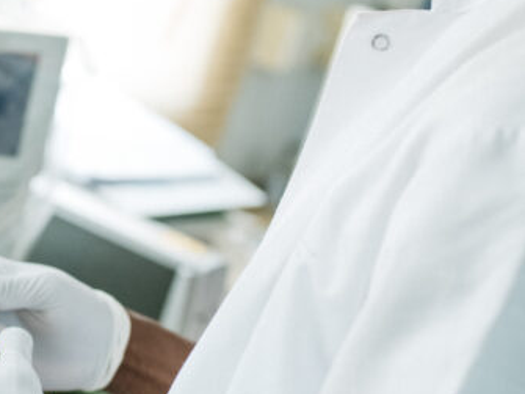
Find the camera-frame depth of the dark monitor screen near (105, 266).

6.0 ft.

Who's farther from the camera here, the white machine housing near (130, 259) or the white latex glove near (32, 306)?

The white machine housing.

